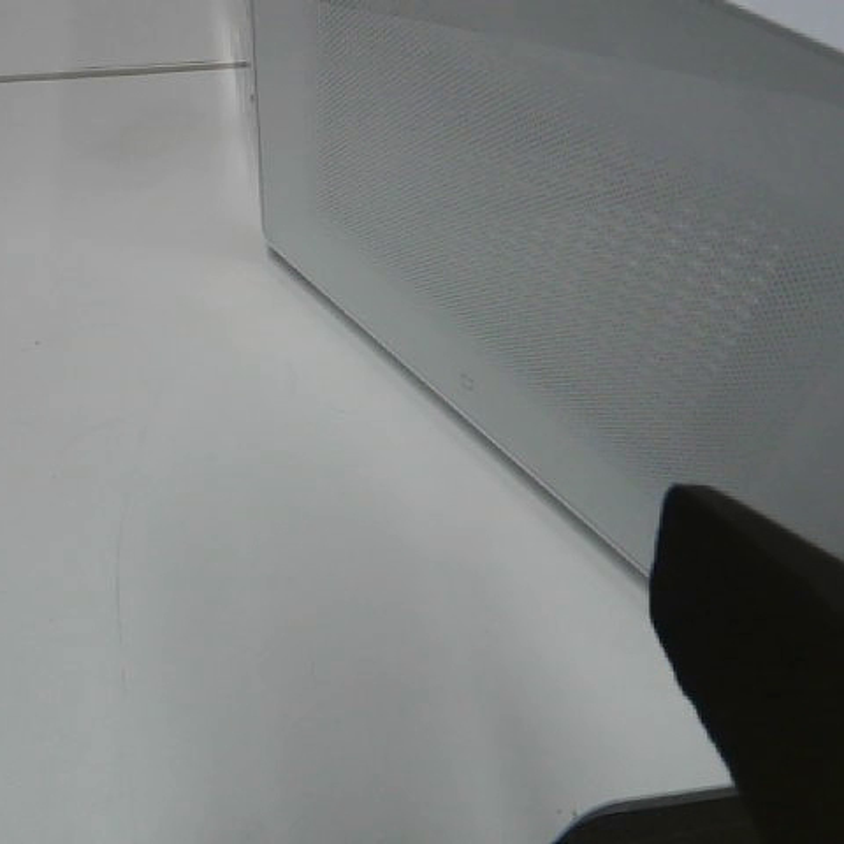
Question: In this wrist-cam shot, is the white box-shaped microwave oven on the left or the right side of the fingers? Return JSON.
Answer: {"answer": "right"}

Question: What's the approach-axis offset to the white box-shaped microwave oven from the fingertips (metres)? Return JSON.
Answer: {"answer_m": 0.210}

Question: Looking at the wrist camera feed, what's the up/down separation between the white box-shaped microwave oven and the gripper's pointing line (metres)? Return JSON. Count up as positive.
Answer: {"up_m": 0.019}

